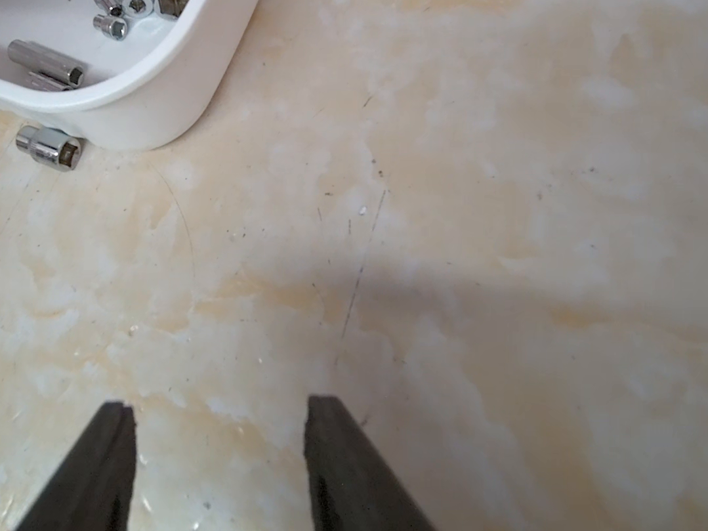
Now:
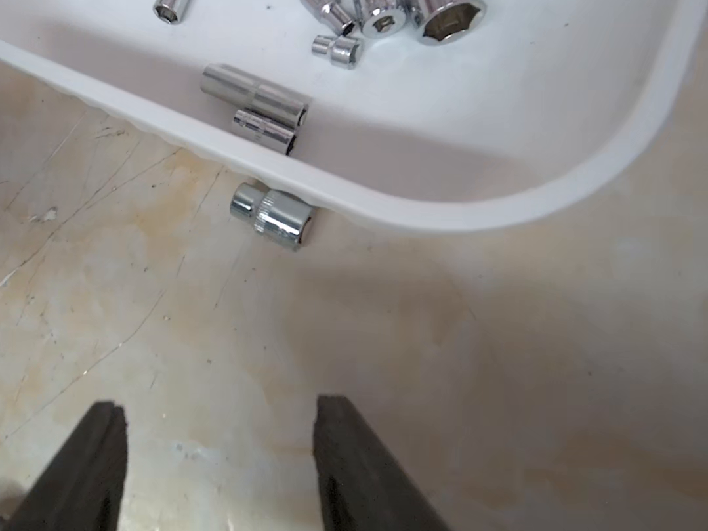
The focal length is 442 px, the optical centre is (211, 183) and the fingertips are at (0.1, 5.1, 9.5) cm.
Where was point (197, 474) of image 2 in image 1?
out of view
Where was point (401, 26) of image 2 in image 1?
[151, 7]
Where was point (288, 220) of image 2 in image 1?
[50, 146]
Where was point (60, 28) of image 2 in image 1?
out of view
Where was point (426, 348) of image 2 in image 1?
[145, 232]
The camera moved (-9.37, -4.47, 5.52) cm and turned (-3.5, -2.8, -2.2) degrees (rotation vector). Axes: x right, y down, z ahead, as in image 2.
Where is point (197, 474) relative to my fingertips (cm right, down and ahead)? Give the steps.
Match in image 1: out of view, so can't triangulate
Depth by eye ≈ 15.5 cm
Right of the camera ≈ -0.5 cm
Down from the camera ≈ 9.5 cm
Offset = (right, down, depth) - fingertips = (-0.5, 9.5, 15.5) - (0.1, 5.1, 9.5) = (-0.6, 4.4, 6.0) cm
Is that point where the fingertips would close? no
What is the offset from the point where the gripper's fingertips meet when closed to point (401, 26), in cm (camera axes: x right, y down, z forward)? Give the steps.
Match in image 1: (151, 7)
Lens distortion: small
With the camera's turn undone = (151, 7) rotated by (3.5, 2.8, 2.2) degrees = (179, -26)
Shift in x = 179 - 401 = -222 px
Pixels from centre = 179 - 211 = -32 px
Depth = (focal length * move right - pixels from centre * move ahead) / shift = (442 * (-9.37) - (-32) * 5.52) / (-222) = (-4141.54 - (-176.64)) / (-222) = -3964.9 / (-222) = 17.9 cm
Right of the camera ≈ 7.7 cm
Down from the camera ≈ -5.9 cm
Offset = (right, down, depth) - fingertips = (7.7, -5.9, 17.9) - (0.1, 5.1, 9.5) = (7.6, -11.0, 8.4) cm
Is that point where the fingertips would close? no
